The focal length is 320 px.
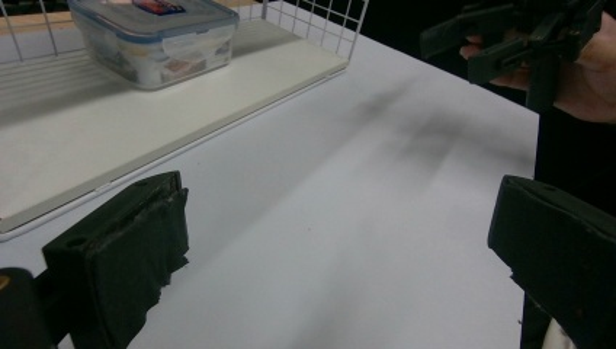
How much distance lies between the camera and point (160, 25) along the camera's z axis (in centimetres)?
25.2

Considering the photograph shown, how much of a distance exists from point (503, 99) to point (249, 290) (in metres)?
0.50

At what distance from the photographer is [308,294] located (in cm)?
18.1

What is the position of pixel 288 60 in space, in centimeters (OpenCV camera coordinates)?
(-2.4, -13.9, 38.2)

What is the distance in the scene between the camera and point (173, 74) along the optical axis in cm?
27.6

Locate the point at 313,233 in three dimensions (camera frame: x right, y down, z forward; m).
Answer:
(0.003, 0.040, 0.215)

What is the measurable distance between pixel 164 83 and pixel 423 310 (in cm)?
26.7

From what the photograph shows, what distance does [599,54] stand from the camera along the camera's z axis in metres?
0.25

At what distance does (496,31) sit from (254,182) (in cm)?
26.3

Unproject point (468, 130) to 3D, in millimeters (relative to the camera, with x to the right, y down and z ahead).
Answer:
(197, -55, 386)

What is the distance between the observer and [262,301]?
172 mm

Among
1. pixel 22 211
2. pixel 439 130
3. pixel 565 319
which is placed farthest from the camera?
pixel 439 130

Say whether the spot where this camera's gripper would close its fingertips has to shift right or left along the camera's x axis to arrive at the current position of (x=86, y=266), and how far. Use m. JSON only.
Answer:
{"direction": "left", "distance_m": 0.049}

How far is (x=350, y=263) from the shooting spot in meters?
0.20

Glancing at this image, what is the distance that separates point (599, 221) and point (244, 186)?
0.20m

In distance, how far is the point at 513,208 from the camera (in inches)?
3.24

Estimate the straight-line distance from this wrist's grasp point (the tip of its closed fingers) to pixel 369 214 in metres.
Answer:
0.14

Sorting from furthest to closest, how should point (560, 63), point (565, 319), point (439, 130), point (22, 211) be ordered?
point (439, 130), point (560, 63), point (22, 211), point (565, 319)

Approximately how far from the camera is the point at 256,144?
27.3cm

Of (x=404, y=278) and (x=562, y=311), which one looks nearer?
(x=562, y=311)

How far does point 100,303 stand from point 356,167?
0.24 meters

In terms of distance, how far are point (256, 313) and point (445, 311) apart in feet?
0.38

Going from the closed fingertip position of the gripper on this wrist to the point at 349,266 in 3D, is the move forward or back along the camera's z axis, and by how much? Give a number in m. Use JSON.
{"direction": "forward", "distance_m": 0.088}

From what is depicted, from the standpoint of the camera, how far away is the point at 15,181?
0.18 m

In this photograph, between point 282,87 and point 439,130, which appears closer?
point 282,87

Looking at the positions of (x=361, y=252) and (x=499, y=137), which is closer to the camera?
(x=361, y=252)

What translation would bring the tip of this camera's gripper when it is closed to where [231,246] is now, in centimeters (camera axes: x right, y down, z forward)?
(-5.6, 3.7, 8.0)
